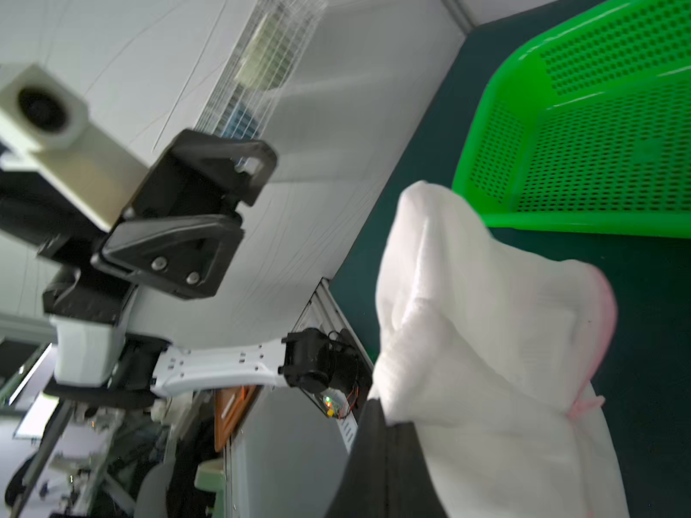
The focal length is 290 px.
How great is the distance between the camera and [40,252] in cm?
24.3

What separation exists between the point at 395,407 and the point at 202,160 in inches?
7.46

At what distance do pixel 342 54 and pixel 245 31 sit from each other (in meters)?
0.199

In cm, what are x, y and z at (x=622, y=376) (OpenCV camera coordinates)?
(27.0, 10.8, 25.4)

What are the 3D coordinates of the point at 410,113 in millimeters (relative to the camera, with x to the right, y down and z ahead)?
(173, -353, 731)

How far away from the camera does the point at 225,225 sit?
0.174 meters

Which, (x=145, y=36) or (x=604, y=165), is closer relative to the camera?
(x=604, y=165)

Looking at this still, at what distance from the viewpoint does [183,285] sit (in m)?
0.190

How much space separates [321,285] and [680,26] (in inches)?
29.97

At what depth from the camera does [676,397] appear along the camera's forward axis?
0.221 m

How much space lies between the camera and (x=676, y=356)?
0.748ft

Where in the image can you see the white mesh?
(495, 335)

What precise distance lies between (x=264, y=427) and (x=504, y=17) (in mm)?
1088

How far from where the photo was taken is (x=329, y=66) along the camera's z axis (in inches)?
25.26

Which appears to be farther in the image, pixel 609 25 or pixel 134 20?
pixel 134 20

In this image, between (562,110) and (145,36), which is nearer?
(562,110)

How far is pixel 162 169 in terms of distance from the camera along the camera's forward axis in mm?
195

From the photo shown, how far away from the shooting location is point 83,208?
0.615ft
